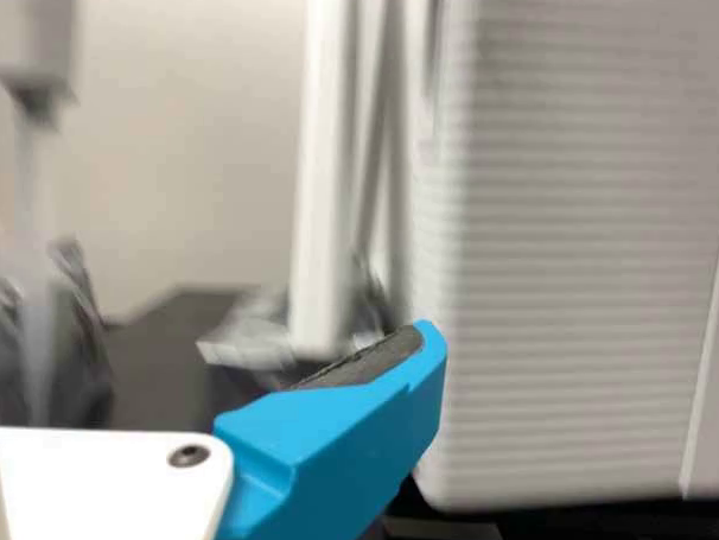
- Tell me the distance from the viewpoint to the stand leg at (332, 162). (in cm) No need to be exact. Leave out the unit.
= 23
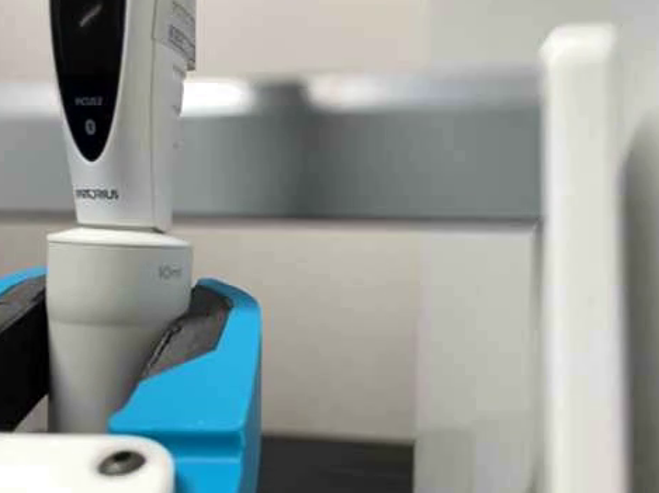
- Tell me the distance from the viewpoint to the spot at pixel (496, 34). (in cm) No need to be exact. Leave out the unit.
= 35
